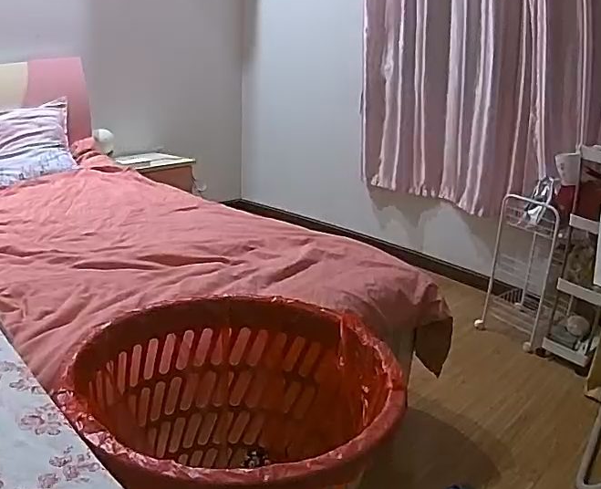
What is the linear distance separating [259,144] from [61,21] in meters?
1.434

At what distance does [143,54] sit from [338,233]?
1480 millimetres

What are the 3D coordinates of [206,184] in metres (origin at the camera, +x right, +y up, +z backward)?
(-0.571, 0.375, -3.448)

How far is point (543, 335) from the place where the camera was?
2.083 m

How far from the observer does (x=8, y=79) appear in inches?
91.21

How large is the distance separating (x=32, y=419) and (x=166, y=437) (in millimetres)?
245

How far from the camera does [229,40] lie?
10.944 feet

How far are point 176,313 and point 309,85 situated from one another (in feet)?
9.203

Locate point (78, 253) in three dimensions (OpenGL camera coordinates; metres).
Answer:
(-0.589, -0.013, -1.429)

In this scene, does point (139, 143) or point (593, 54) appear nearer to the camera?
point (593, 54)

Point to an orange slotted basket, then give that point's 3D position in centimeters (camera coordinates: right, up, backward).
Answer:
(241, 434), at (-6.1, -20.4, -58.0)

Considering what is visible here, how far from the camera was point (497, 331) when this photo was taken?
7.271ft

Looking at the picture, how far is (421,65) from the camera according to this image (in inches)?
101.57

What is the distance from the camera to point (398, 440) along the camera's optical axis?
148.7 centimetres

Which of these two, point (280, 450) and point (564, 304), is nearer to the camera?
point (280, 450)

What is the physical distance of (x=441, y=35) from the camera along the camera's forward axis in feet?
8.310

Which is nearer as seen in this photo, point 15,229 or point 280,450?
point 280,450

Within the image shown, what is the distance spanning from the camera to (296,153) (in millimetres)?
3324

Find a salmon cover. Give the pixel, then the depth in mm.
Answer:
(131, 252), 1412 mm
